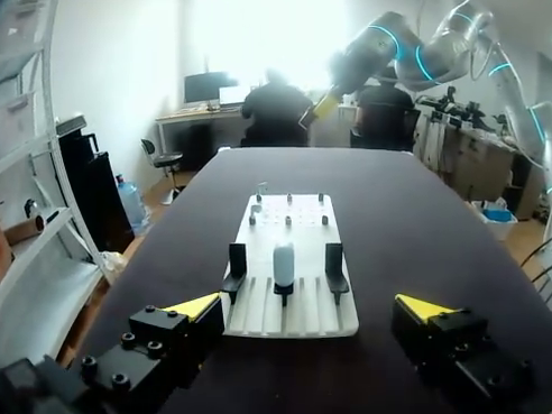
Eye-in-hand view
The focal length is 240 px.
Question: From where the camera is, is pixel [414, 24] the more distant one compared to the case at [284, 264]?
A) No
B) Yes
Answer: B

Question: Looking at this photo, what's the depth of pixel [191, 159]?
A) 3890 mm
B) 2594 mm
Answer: B

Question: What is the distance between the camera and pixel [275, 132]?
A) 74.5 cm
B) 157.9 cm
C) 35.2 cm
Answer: B

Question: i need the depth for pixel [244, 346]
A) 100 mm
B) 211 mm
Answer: B

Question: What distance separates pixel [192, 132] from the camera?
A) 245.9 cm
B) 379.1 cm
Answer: A

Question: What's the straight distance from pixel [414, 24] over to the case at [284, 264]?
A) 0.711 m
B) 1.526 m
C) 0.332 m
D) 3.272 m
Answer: D

